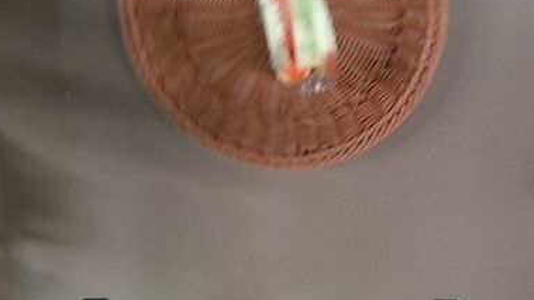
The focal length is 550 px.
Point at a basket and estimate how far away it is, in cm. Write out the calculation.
Location: (179, 83)
Endpoints: (119, 0), (447, 0)
Apparent size = 447 - 119 = 328 px
Actual size ≈ 29.1 cm
Depth = focal length × actual size / apparent size = 550 × 29.1 / 328 = 48.8 cm
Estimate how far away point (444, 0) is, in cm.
45.7
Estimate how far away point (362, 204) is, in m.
0.60
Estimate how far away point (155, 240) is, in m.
0.65
